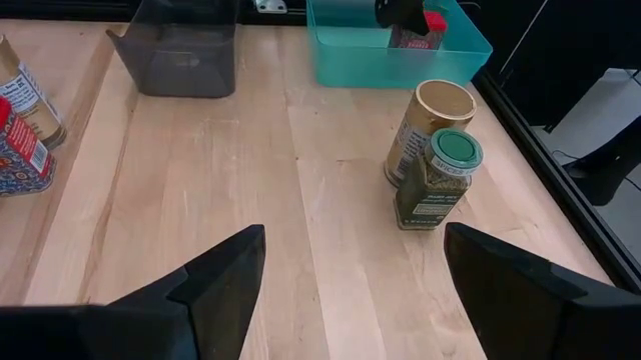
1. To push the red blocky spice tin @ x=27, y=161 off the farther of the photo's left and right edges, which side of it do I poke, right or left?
Left.
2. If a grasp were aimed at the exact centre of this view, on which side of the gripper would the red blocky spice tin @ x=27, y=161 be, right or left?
Left.
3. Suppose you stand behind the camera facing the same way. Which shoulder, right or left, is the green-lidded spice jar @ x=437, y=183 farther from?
Left.
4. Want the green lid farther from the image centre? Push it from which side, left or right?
Left.
